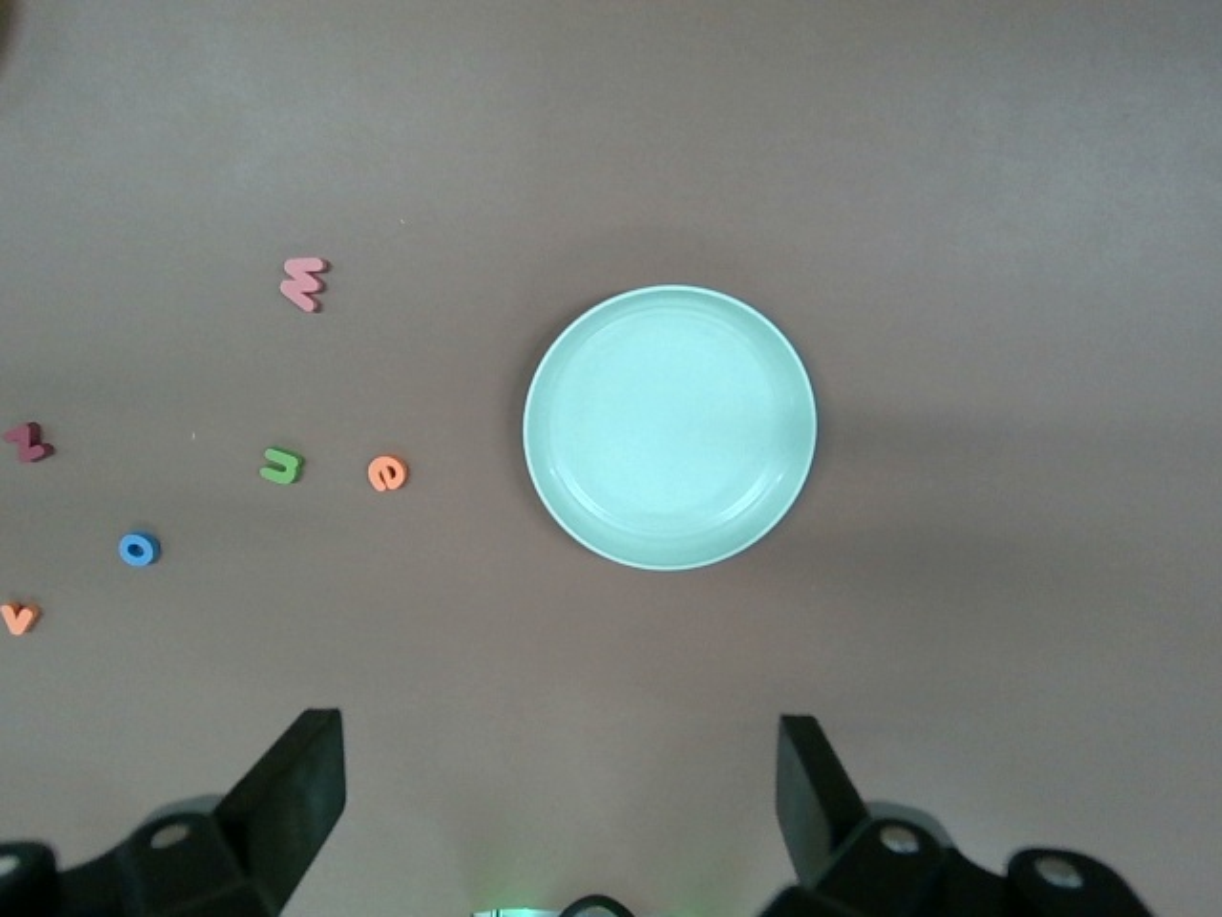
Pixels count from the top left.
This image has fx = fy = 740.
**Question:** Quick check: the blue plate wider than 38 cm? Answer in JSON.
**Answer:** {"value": false}

